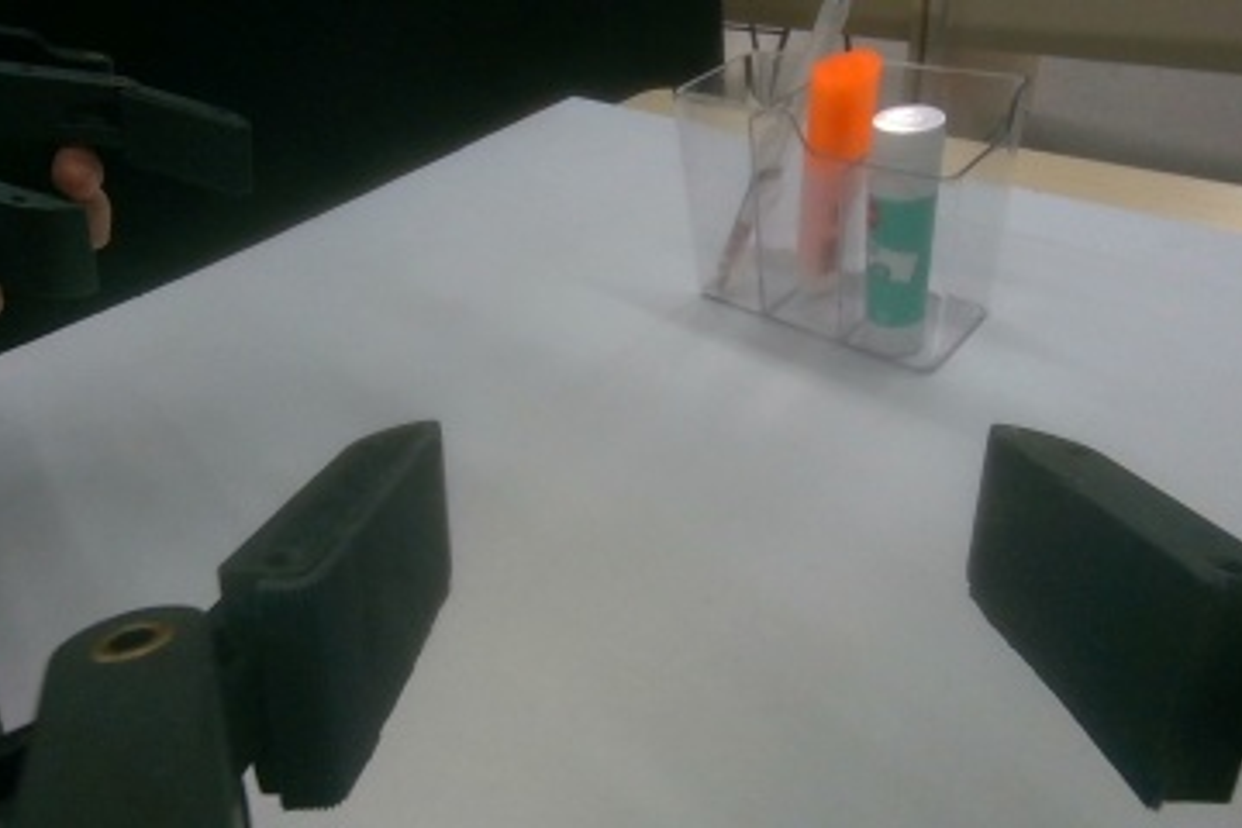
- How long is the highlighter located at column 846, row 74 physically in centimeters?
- About 9.4 centimeters.
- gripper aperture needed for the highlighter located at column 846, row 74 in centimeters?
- About 2.2 centimeters.
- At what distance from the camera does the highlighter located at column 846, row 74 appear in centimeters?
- About 26.8 centimeters.
